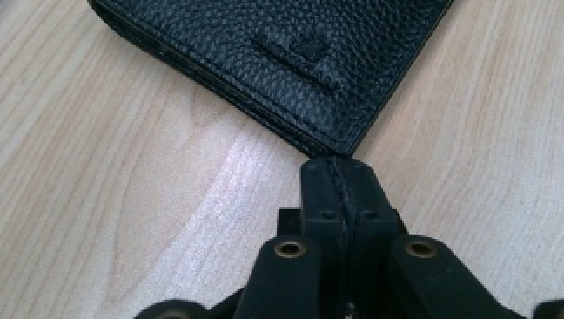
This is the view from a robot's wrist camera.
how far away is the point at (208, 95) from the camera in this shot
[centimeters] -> Approx. 12.2 centimeters.
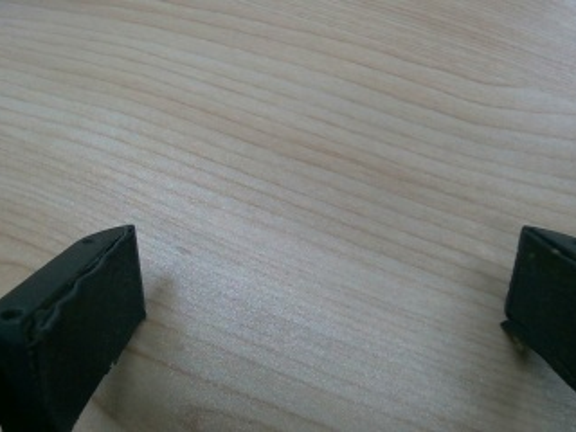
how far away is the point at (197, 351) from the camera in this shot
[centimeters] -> Approx. 9.2 centimeters.
